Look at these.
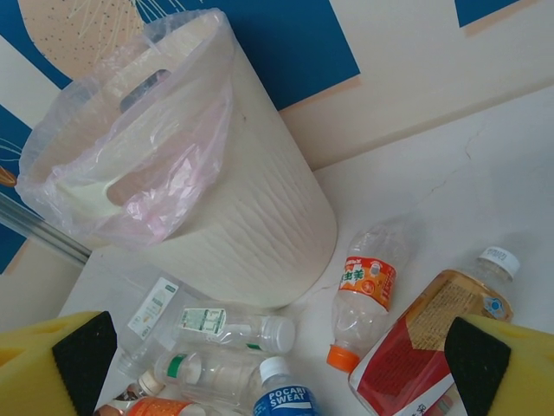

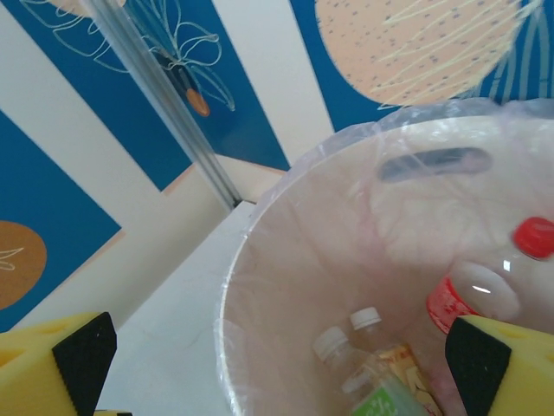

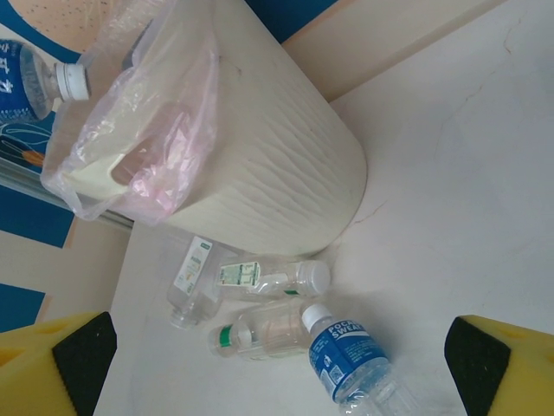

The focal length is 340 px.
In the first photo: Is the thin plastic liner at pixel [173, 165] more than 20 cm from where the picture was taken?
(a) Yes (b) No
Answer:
a
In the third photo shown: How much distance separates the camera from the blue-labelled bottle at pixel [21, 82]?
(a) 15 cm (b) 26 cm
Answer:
b
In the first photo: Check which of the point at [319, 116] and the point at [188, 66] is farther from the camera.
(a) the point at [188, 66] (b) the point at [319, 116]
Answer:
b
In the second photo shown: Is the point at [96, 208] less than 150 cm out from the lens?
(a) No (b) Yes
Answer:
b
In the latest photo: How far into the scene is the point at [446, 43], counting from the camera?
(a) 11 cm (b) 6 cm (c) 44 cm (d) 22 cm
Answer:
c
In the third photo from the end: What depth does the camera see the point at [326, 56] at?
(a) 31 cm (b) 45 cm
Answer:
b
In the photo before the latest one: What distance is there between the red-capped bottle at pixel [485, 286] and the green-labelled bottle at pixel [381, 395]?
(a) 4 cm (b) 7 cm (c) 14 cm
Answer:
c
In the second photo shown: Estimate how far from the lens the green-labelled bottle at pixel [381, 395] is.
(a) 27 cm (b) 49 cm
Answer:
a
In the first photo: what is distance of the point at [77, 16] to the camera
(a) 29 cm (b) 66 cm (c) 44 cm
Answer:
c
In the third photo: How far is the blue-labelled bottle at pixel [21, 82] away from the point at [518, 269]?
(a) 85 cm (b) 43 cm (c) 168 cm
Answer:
b
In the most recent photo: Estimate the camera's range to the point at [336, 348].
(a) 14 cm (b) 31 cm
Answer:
b
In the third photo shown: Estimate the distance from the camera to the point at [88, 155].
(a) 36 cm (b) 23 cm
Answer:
b
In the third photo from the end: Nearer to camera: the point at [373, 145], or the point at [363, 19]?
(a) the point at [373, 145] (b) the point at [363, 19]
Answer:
b
